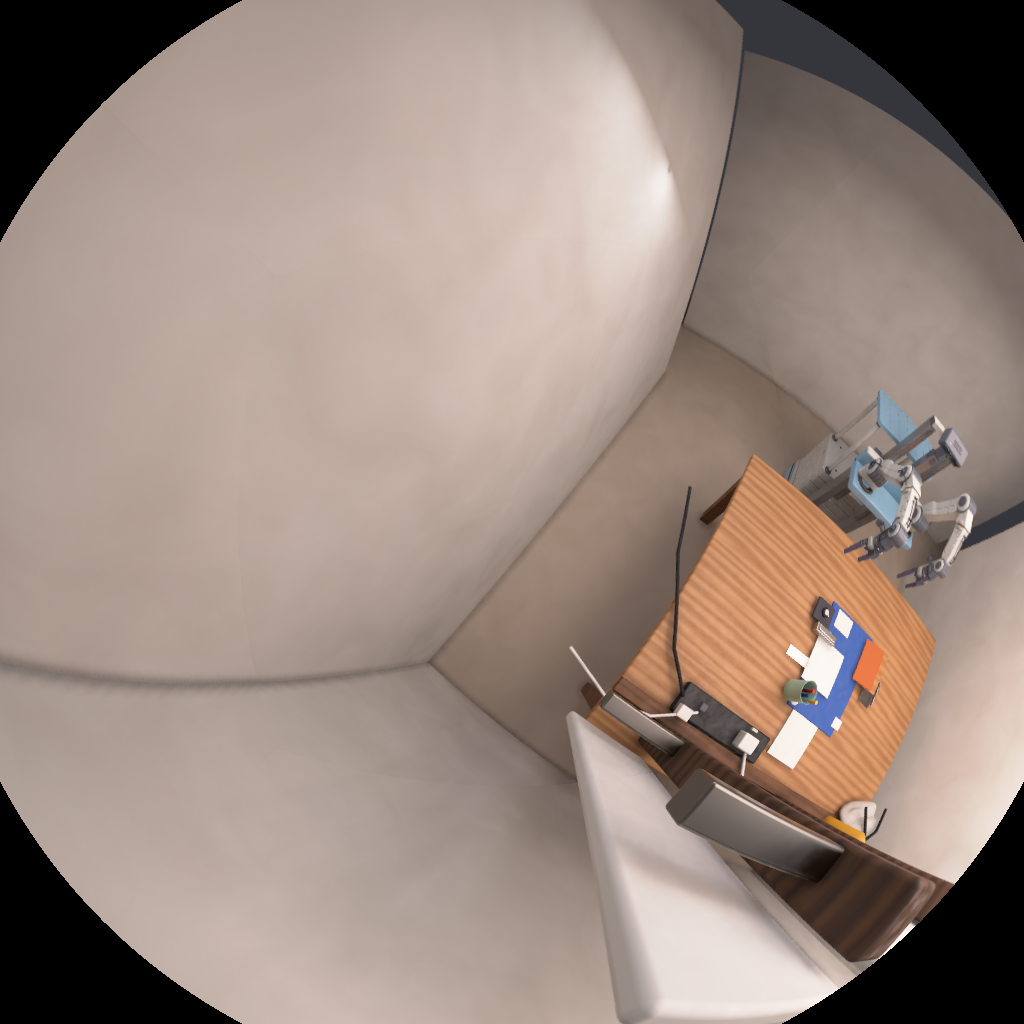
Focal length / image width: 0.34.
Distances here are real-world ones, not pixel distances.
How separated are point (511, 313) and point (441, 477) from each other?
437mm

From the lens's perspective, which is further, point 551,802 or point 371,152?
point 551,802

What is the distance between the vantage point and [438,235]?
40.7 centimetres

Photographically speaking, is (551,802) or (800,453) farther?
(800,453)

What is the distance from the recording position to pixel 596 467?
228.0cm

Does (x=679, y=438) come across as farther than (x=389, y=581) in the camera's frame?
Yes

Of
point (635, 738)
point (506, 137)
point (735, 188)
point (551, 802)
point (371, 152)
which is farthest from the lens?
point (735, 188)

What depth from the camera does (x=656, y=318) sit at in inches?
59.09

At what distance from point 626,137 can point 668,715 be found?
1.77m

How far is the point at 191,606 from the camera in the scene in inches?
15.96

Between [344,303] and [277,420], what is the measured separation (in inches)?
7.41

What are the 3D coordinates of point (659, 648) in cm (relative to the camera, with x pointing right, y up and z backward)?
(56.6, -52.4, -118.8)

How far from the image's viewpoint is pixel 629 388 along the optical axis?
1888mm

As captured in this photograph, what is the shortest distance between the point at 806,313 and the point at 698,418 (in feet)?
4.33

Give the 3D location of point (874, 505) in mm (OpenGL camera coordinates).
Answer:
(1688, 30, -993)

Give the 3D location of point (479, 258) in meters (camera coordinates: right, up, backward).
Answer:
(-0.057, 0.447, -0.501)

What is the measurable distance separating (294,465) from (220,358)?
0.23 metres

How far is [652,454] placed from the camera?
2270mm

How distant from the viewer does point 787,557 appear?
1.23 m

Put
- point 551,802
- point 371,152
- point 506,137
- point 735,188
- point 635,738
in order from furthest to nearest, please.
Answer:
1. point 735,188
2. point 551,802
3. point 635,738
4. point 506,137
5. point 371,152

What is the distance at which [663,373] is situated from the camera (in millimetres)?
2506

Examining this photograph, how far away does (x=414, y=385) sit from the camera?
598 mm

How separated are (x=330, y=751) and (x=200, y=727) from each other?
36.4 cm
